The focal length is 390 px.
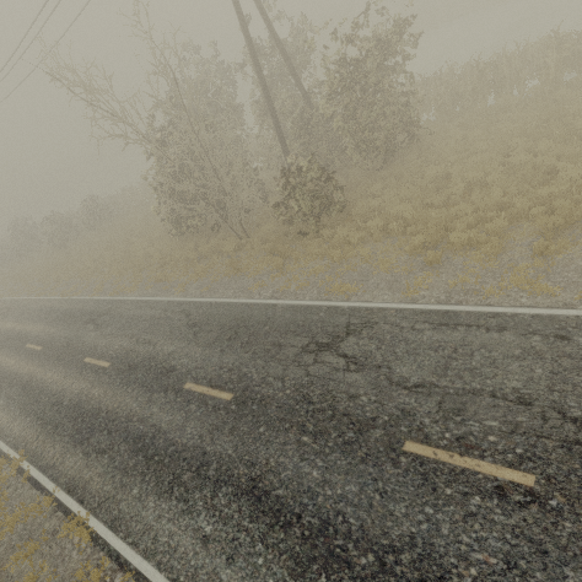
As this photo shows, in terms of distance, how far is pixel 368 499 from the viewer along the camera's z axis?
588cm

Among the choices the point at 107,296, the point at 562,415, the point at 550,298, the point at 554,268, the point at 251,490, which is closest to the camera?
the point at 562,415

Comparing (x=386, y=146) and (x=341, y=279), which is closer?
(x=341, y=279)

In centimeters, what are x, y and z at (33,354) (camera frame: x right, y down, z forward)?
(-1103, 271, 1575)

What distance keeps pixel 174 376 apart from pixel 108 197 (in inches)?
1275

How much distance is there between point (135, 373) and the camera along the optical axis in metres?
11.3

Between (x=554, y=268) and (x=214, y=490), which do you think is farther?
(x=554, y=268)

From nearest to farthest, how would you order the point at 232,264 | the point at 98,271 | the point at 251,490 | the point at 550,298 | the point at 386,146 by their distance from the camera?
the point at 251,490 → the point at 550,298 → the point at 232,264 → the point at 386,146 → the point at 98,271

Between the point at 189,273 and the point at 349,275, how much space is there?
26.2 feet

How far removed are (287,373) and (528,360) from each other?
15.0ft

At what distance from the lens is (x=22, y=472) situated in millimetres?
9820

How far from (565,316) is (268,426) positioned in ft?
19.4

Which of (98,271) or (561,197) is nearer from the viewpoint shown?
(561,197)

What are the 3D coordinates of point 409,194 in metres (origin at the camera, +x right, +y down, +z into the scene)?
(4.00, -3.24, 14.29)

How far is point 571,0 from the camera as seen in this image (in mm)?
29655

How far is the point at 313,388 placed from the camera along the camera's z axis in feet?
26.9

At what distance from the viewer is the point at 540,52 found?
18902 millimetres

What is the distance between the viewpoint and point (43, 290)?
24.6 meters

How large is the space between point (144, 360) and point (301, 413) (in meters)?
6.30

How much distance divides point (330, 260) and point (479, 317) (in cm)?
552

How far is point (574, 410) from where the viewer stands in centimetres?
598

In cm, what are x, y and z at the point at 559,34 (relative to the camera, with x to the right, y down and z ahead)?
(1058, -1009, 1765)

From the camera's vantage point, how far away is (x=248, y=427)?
313 inches
